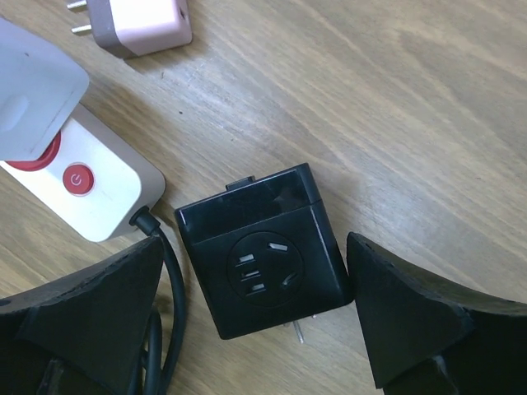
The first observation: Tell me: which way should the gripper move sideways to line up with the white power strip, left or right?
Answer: Left.
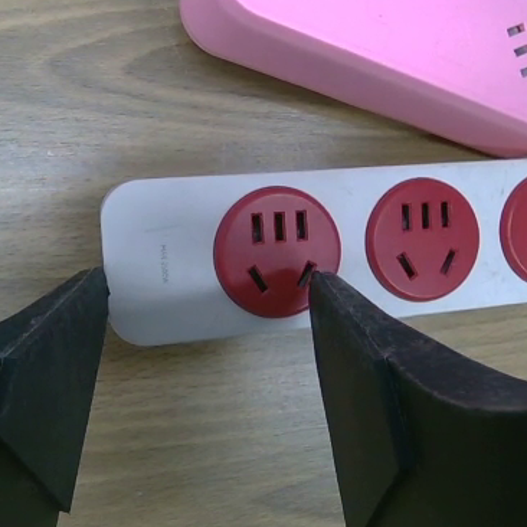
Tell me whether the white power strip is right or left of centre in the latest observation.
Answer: Left.
